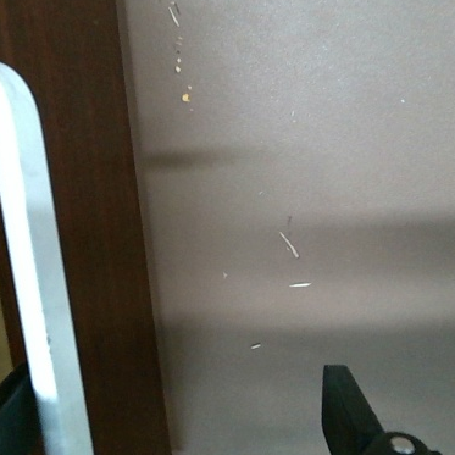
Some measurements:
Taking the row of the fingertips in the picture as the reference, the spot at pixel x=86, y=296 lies above it.
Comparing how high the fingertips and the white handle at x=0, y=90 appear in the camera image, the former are lower.
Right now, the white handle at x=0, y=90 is 10.9 centimeters from the gripper tips.
